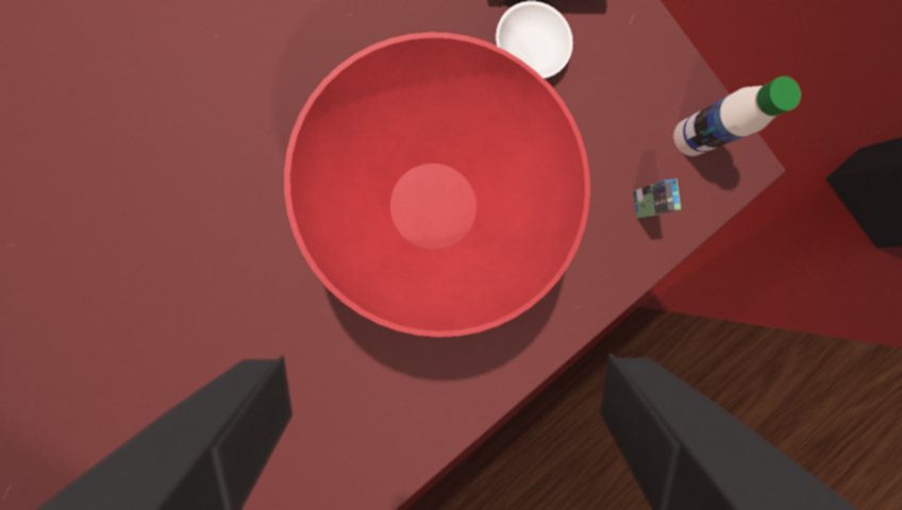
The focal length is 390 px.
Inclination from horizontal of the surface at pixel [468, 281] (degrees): 55 deg
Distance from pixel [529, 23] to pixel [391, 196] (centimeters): 24.4 cm
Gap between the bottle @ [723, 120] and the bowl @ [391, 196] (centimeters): 17.5 cm
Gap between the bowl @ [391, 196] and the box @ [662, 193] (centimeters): 12.1 cm
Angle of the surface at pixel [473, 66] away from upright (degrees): 23 deg
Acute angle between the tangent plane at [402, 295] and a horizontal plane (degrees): 60 deg
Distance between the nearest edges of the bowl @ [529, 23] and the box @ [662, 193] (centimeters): 15.4 cm
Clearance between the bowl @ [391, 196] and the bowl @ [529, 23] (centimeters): 8.1 cm
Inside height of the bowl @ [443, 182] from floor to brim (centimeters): 11.3 cm
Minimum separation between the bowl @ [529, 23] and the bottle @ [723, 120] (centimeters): 14.9 cm
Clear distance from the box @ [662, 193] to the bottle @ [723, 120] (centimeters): 6.5 cm
